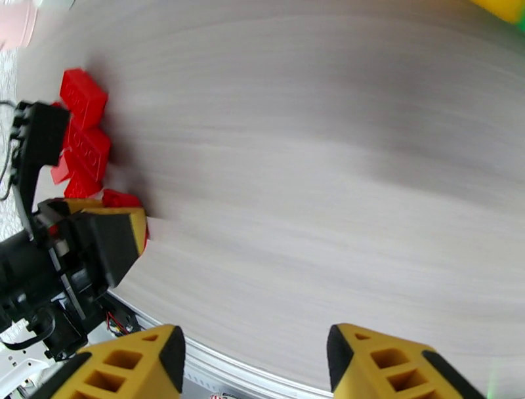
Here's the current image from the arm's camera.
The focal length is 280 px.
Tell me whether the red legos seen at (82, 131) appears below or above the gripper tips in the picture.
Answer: Above
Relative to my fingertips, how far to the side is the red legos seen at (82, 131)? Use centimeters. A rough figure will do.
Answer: 16 cm to the left
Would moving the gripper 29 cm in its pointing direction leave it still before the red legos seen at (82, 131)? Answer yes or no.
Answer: No
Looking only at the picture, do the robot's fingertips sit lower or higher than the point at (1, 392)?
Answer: Higher
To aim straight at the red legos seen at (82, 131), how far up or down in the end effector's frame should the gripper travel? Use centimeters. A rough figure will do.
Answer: 5 cm up
